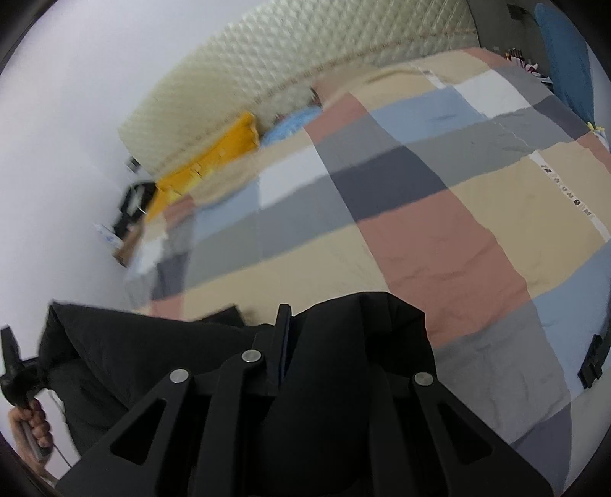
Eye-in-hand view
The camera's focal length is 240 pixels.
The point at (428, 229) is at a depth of 322 mm.
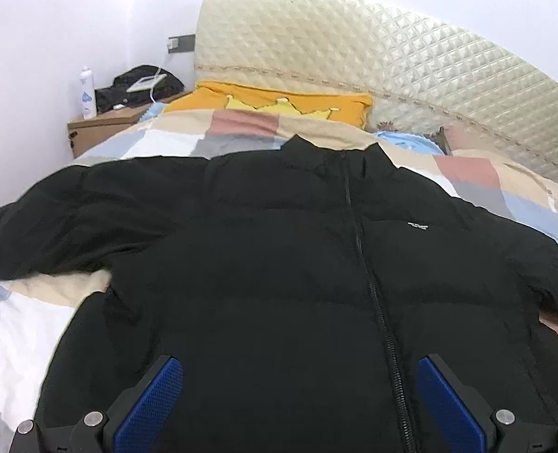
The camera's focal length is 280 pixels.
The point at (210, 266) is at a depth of 284 mm.
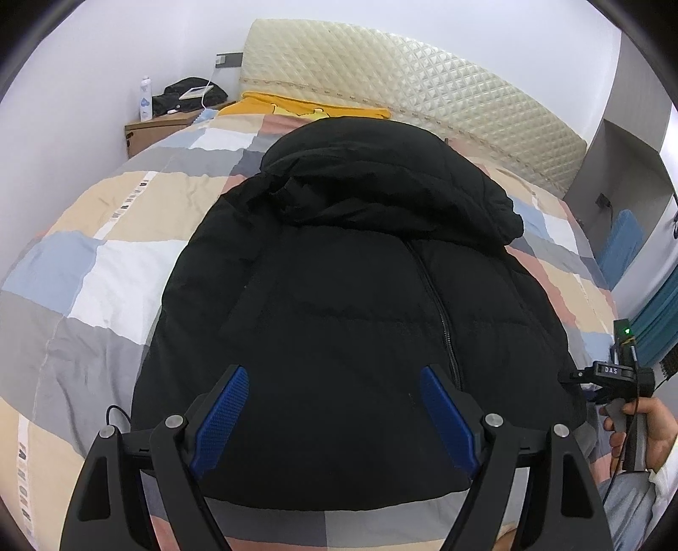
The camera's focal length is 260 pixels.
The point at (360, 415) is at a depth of 178 mm.
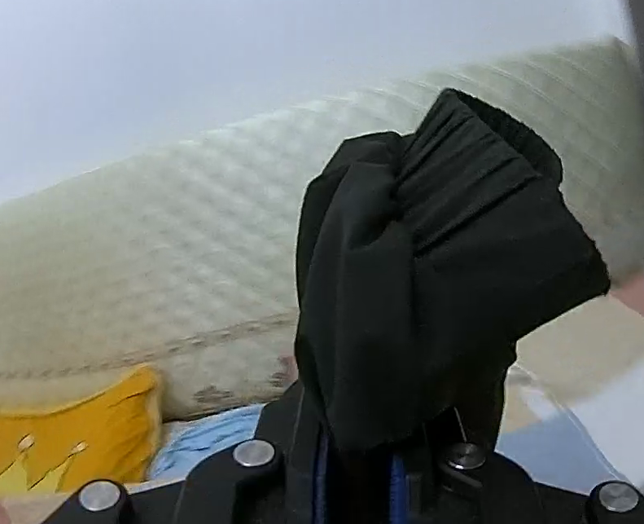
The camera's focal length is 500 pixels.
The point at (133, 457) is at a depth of 765 mm.
